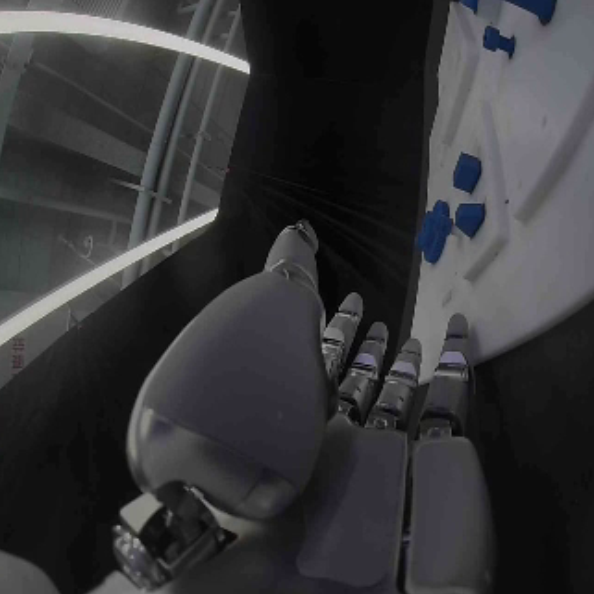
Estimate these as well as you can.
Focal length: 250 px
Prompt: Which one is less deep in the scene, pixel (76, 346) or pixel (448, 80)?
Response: pixel (448, 80)

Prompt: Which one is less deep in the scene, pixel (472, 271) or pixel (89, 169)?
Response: pixel (472, 271)

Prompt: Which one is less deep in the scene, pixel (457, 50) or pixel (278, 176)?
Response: pixel (457, 50)

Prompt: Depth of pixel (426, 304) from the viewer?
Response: 23.0 centimeters

